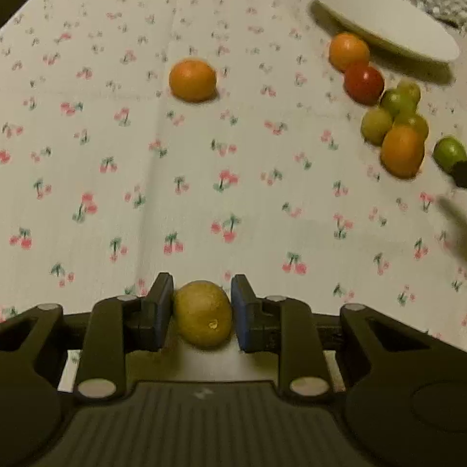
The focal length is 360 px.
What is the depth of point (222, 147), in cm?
24.4
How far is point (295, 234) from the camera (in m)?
0.207
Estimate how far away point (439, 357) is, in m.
0.061
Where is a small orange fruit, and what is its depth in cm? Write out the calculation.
Pixel: (192, 78)
Endpoints: (169, 80), (216, 80)
Size in the image = 216 - 169 = 47 px
Actual size: about 3.6 cm
Depth = focal length * actual size / size in the image = 360 * 3.6 / 47 = 27.6 cm
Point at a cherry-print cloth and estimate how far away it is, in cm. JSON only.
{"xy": [60, 179], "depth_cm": 21.3}
